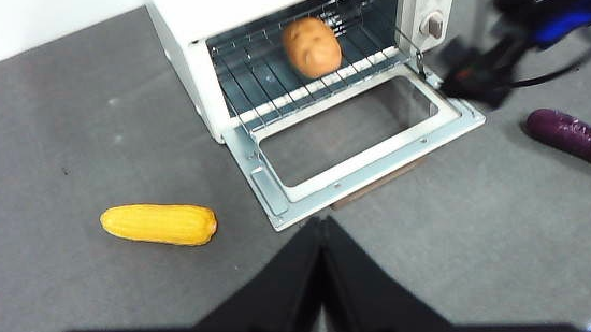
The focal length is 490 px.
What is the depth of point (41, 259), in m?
0.577
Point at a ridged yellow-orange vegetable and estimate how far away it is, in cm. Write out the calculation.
Location: (189, 225)
Endpoints: (101, 223), (216, 226)
Apparent span = sqrt((216 - 101)**2 + (226 - 223)**2) = 115 px
Real span ~ 13.5 cm
Depth = focal length * real span / apparent span = 490 * 13.5 / 115 = 57.5 cm
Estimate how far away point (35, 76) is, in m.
0.767
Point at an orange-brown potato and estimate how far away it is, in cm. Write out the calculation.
Location: (311, 44)
Endpoints: (298, 20), (325, 74)
Apparent span = sqrt((325 - 298)**2 + (74 - 20)**2) = 60 px
Real span ~ 7.9 cm
Depth = focal length * real span / apparent span = 490 * 7.9 / 60 = 64.5 cm
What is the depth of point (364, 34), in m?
0.729
